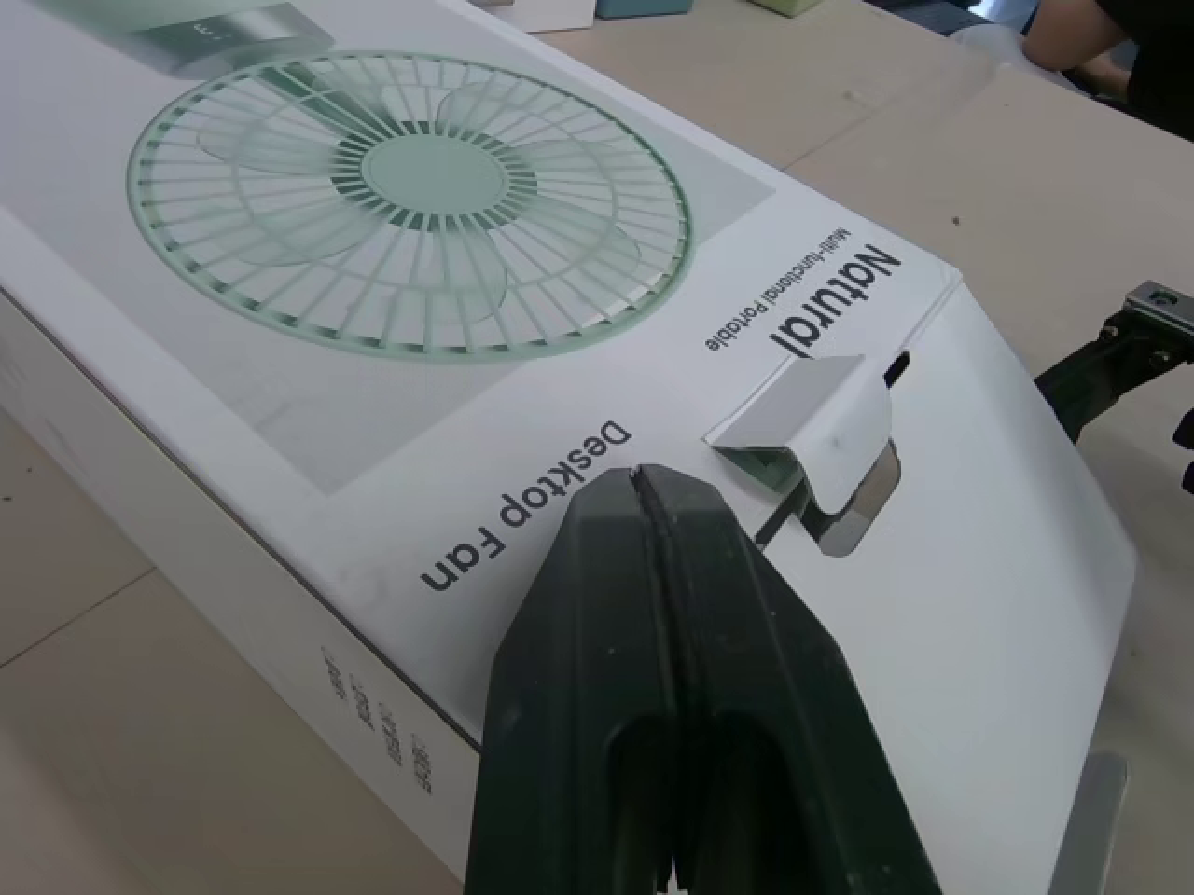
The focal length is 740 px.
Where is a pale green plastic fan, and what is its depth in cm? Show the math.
Pixel: (379, 204)
Edge pixels: (129, 175), (691, 237)
Span in pixels = sqrt((691 - 129)**2 + (237 - 175)**2) = 565 px
Real span ~ 10.7 cm
Distance = focal length * real span / span in pixels = 740 * 10.7 / 565 = 14.0 cm
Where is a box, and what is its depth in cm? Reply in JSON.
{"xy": [346, 302], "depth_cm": 12.0}
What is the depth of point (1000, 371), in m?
0.169
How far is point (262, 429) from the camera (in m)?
0.102
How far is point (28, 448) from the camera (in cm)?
17.9
